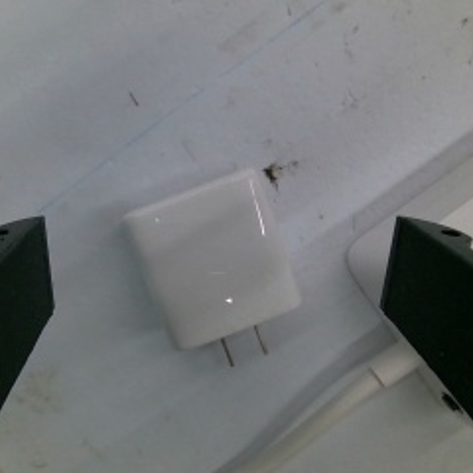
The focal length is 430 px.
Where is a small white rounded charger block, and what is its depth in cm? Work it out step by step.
Position in the image: (203, 235)
Edge pixels: (188, 192), (240, 329)
Span in pixels = √((240 − 188)² + (329 − 192)²) = 147 px
True span ≈ 4.7 cm
Depth = focal length × true span / span in pixels = 430 × 4.7 / 147 = 13.7 cm
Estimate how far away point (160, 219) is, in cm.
13.5
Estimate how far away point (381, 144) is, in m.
0.16
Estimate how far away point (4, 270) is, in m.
0.08
